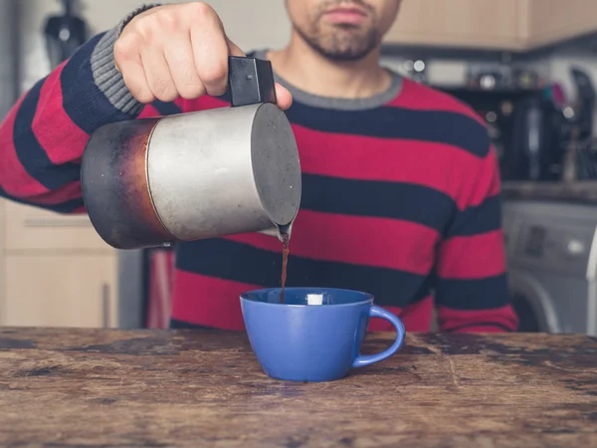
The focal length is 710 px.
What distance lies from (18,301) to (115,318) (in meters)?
0.32

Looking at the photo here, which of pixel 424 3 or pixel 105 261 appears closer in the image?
pixel 105 261

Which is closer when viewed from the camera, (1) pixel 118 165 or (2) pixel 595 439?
(2) pixel 595 439

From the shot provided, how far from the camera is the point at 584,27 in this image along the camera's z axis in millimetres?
2441

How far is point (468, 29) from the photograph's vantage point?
280 cm

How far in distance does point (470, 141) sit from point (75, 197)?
26.8 inches

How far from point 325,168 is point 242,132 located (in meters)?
0.60

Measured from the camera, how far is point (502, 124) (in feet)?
9.34

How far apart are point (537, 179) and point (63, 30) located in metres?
1.80

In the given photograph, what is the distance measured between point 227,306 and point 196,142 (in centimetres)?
57

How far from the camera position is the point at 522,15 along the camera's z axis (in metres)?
2.83

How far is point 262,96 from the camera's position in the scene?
0.62m

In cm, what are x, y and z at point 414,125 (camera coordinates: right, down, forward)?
(20, -17, 124)

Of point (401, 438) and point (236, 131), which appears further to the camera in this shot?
point (236, 131)

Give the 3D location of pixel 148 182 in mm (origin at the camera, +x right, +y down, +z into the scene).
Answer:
(-128, -35, 604)

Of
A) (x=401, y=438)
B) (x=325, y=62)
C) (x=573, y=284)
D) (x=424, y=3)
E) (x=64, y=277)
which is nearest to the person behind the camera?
(x=401, y=438)

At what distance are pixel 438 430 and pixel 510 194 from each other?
180cm

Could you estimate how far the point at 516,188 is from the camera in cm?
213

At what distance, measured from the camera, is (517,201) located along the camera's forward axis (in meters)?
2.15

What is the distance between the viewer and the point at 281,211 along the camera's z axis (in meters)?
0.63

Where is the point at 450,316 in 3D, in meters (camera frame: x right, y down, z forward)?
(0.26, 0.16, 1.22)

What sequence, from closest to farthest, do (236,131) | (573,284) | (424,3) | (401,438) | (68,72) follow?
(401,438) < (236,131) < (68,72) < (573,284) < (424,3)

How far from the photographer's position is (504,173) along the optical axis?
2.79m
